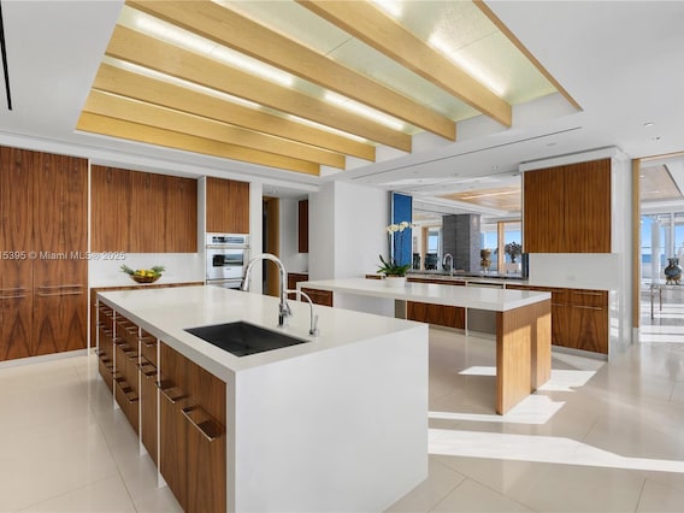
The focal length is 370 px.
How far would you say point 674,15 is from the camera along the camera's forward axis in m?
1.93

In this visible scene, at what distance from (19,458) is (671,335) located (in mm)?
7387

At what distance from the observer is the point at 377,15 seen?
2.24 meters

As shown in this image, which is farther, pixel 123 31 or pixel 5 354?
pixel 5 354

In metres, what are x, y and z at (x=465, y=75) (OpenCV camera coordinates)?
(0.99, -1.46, 2.94)

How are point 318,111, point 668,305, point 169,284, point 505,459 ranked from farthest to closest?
point 668,305, point 169,284, point 318,111, point 505,459

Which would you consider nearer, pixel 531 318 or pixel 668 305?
pixel 531 318

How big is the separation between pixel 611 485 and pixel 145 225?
5642 millimetres

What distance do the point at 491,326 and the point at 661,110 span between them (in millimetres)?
3168

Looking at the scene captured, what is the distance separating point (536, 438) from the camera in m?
2.44

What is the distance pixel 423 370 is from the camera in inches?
77.6

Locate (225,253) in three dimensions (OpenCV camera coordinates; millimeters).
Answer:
(-1769, -46, 5744)

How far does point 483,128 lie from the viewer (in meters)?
3.89

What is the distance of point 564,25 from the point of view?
204 centimetres

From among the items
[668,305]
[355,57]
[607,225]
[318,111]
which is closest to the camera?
[355,57]

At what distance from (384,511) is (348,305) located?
352 cm

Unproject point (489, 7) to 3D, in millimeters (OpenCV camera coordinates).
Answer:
(777, -1306, 1917)

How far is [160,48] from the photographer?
2.61 m

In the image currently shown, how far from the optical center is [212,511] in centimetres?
141

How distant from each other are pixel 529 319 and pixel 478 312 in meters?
2.25

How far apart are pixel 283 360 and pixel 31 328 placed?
434 centimetres

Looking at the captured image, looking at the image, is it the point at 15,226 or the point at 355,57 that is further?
the point at 15,226

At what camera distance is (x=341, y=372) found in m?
1.57
